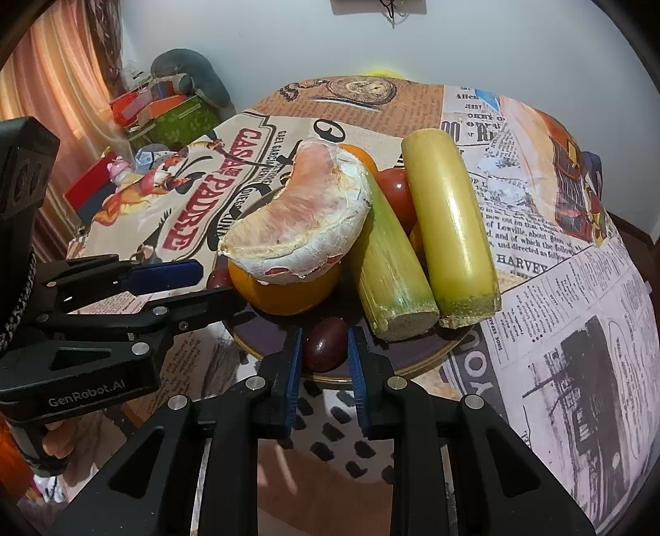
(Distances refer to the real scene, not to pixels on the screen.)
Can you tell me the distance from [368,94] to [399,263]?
41.4 centimetres

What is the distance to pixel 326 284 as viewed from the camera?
133mm

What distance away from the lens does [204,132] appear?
1233mm

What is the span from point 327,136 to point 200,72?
1.29 m

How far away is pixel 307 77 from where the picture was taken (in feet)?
3.28

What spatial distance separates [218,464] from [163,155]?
0.72 meters

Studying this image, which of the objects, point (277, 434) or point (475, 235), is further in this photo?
point (475, 235)

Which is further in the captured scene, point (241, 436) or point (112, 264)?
point (112, 264)

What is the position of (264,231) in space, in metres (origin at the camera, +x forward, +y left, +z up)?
(0.098, 0.023, 0.017)

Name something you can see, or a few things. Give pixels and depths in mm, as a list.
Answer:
- tomato (397,190): 159 mm
- pomelo wedge (299,225): 99 mm

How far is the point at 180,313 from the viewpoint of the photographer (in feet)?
0.34

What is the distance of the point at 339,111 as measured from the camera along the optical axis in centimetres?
34.8

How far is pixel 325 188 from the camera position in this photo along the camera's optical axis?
11.3 centimetres

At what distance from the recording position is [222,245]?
3.70 inches

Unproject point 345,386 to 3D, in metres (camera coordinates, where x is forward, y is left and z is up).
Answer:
(0.125, -0.012, -0.059)

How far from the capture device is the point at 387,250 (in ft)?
0.38

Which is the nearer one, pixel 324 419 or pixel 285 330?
pixel 324 419

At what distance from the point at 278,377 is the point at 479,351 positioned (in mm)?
116
